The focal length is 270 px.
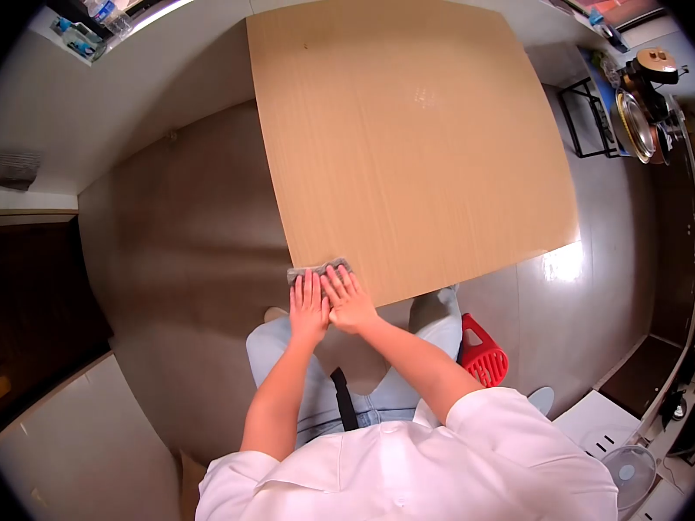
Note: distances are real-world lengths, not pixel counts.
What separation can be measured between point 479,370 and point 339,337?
614 millimetres

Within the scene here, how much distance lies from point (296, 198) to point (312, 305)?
0.764 feet

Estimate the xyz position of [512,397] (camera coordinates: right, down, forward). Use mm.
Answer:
(182, 150, 224)

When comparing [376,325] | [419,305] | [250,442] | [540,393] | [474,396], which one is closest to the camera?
[474,396]

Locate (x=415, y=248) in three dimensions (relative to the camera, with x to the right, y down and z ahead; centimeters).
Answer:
(15.2, -2.7, 58.8)

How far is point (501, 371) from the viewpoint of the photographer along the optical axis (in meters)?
0.890

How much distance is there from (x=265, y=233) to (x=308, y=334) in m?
0.615

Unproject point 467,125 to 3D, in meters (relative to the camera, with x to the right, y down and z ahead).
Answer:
(0.302, -0.347, 0.567)

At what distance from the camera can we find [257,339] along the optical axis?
638 mm

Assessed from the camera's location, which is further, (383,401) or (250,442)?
(383,401)

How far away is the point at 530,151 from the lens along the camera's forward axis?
0.586 m

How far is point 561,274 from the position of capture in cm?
116.2

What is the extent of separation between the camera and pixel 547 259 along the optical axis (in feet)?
3.894

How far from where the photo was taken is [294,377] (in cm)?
38.7

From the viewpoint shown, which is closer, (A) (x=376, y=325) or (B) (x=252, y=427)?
(B) (x=252, y=427)

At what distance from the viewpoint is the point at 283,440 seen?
28.8cm

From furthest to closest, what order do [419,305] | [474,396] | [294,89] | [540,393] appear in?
[540,393], [419,305], [294,89], [474,396]

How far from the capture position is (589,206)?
112.8 cm

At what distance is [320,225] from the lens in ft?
1.870

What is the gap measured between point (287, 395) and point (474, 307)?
1.101 metres

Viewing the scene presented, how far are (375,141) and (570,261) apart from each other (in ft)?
4.646

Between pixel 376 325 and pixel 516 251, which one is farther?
pixel 516 251

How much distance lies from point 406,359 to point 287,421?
0.188 metres
